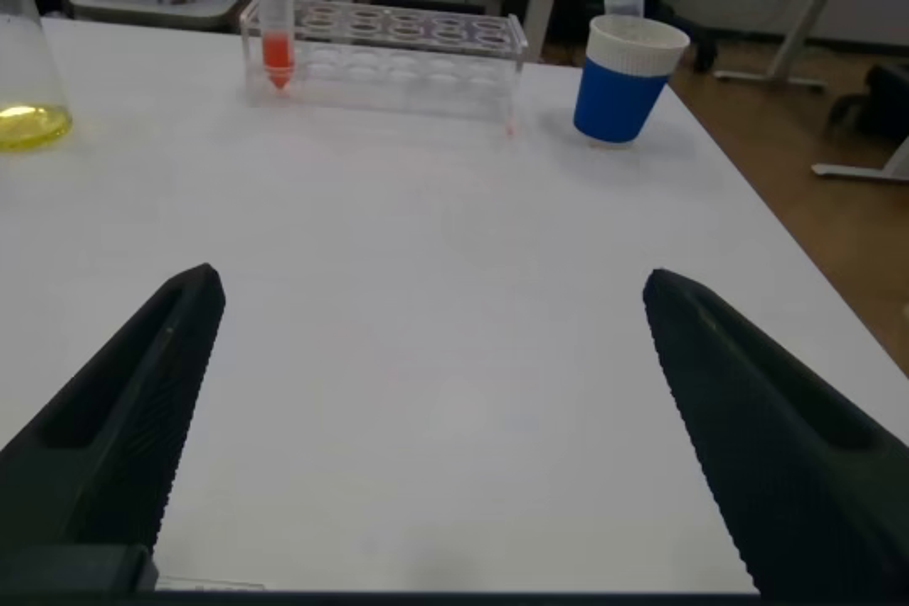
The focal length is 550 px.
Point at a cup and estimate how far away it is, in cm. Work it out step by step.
Location: (635, 44)
Endpoints: (583, 72), (661, 87)
Span in pixels = √((661 - 583)² + (87 - 72)²) = 79 px
True span ≈ 6.3 cm
Distance from the camera = focal length · true span / span in pixels = 550 · 6.3 / 79 = 43.9 cm
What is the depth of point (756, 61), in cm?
296.4
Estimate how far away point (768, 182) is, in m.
1.97
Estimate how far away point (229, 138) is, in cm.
44.6
